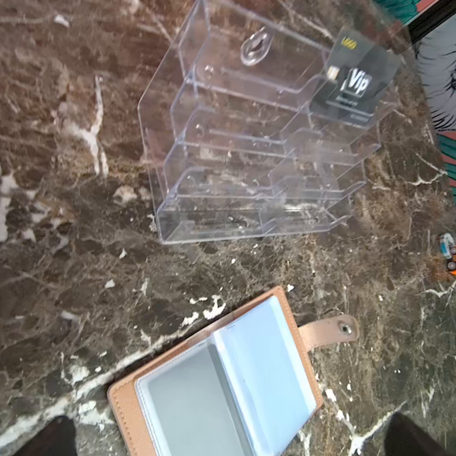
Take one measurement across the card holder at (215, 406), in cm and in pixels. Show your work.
Physical size ≈ 11.0 cm
Opposite edges: (171, 348), (281, 451)
Size in the image = √((281 - 171)² + (451 - 348)²) = 151 px
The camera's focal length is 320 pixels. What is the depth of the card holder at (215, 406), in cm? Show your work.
Depth = focal length × physical size / size in the image = 320 × 11.0 / 151 = 23.3 cm
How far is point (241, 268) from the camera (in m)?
0.264
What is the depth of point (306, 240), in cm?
31.9
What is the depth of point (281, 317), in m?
0.266
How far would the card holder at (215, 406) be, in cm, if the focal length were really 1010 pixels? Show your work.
Depth = focal length × physical size / size in the image = 1010 × 11.0 / 151 = 73.6 cm
